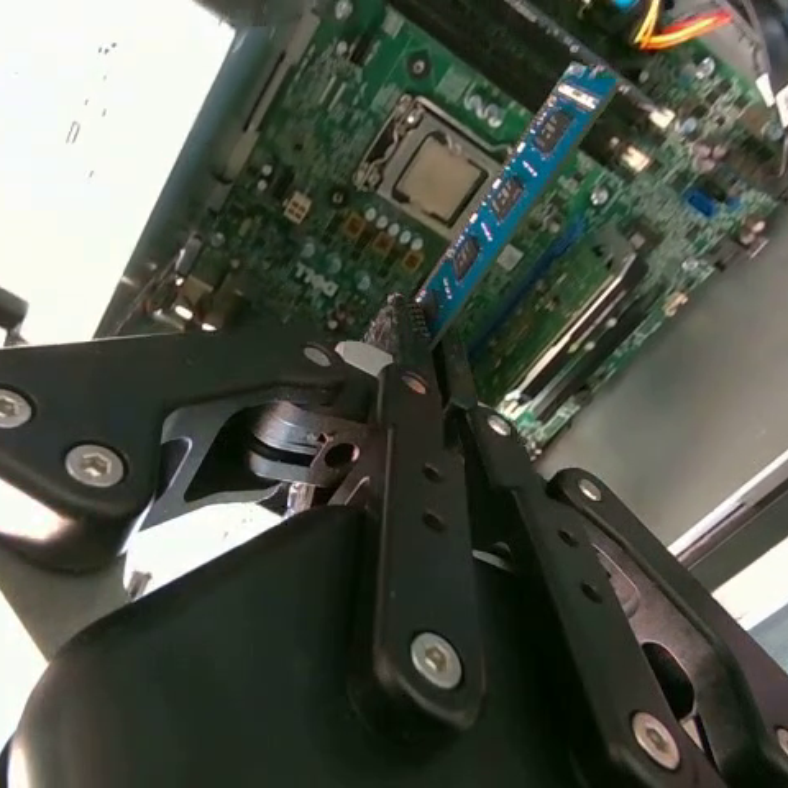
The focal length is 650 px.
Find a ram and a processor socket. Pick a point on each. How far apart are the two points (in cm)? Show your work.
Ram: pixel (519, 173), depth ≈ 15.1 cm
Processor socket: pixel (429, 164), depth ≈ 32.7 cm
Gap in the image plane ≈ 6.3 cm
Depth gap = 32.7 - 15.1 = 17.6 cm
Total distance = √(gap in the image plane² + depth gap²) = √(6.3² + 17.6²) = 18.7 cm
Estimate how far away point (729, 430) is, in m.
0.299
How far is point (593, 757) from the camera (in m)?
0.066
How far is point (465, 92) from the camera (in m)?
0.314
